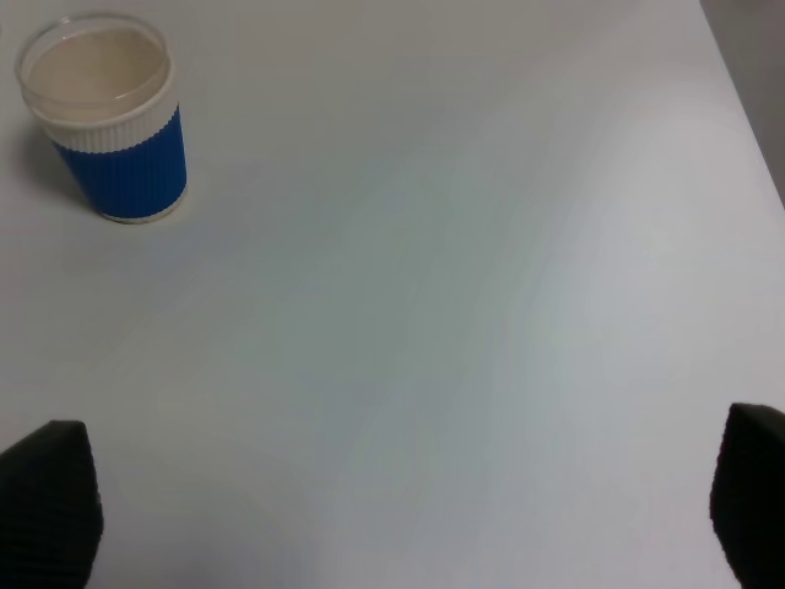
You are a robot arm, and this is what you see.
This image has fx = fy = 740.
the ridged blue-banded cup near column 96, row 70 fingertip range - 13.4 inches.
